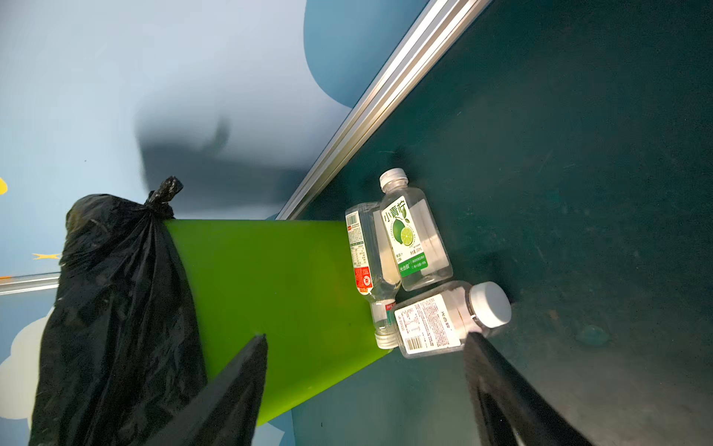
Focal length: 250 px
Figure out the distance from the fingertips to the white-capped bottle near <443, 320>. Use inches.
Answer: 9 in
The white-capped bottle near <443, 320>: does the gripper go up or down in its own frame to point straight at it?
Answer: down
